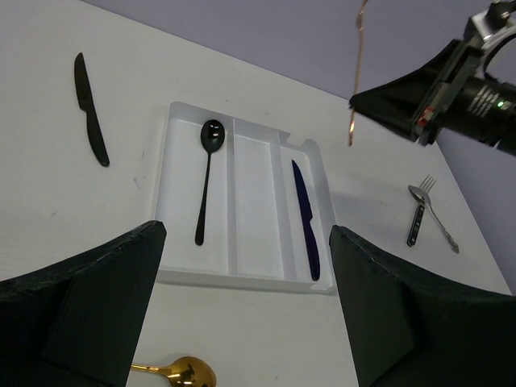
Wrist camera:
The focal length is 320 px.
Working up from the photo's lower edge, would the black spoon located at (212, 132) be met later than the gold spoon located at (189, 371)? yes
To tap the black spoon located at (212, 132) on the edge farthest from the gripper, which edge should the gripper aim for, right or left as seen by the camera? left
